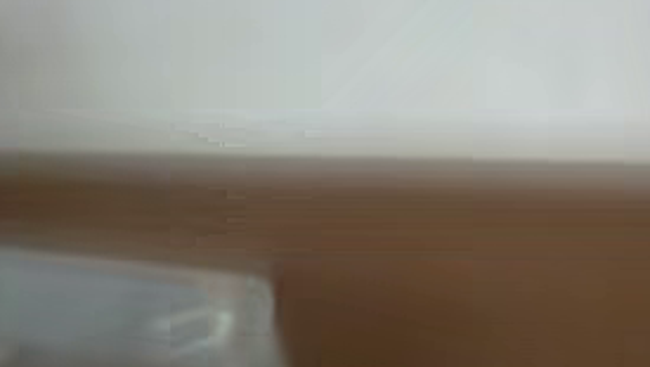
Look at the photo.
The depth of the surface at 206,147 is 0.775m.
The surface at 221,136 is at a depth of 0.762m.
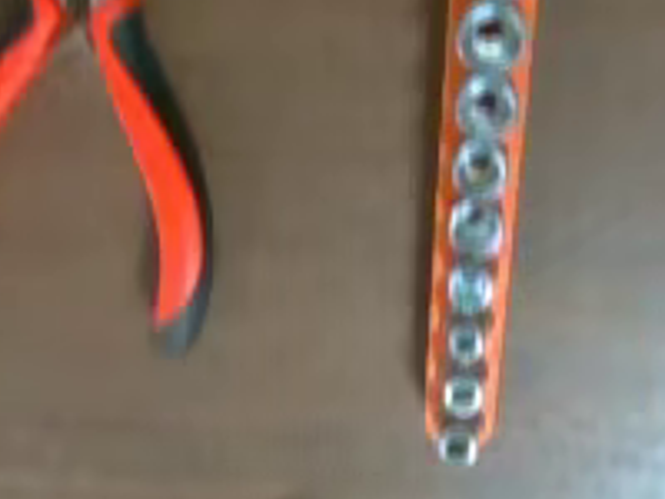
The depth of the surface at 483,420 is 0.247m.
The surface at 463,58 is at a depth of 0.211m.
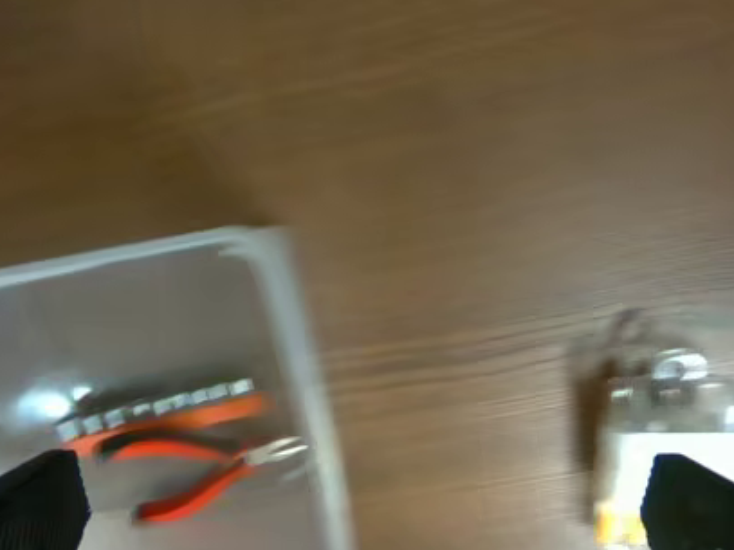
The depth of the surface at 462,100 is 0.308m.
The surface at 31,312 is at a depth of 0.340m.
